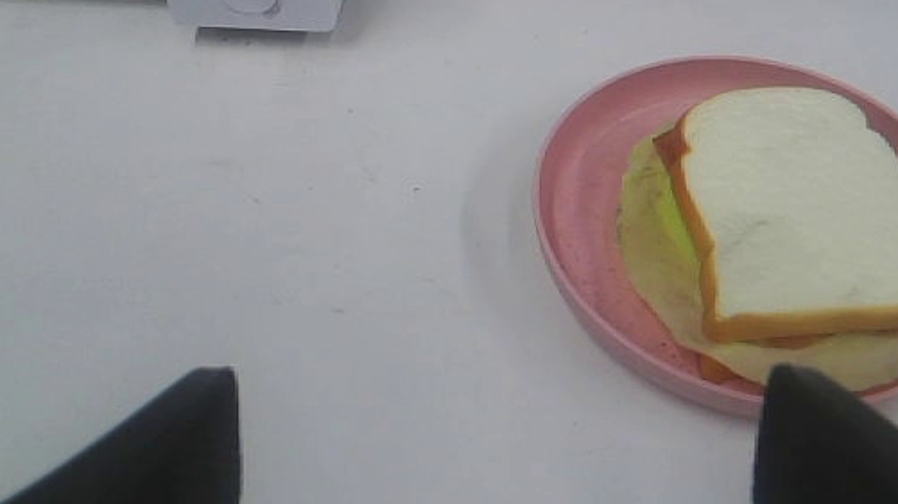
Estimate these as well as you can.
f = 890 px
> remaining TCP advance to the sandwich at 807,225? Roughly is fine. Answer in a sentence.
Along the gripper's pointing direction, the sandwich at 807,225 lies ahead of the fingertips by 0.25 meters.
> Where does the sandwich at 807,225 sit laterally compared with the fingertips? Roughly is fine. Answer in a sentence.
Taken left-right from the claw, the sandwich at 807,225 is located 0.14 meters to the right.
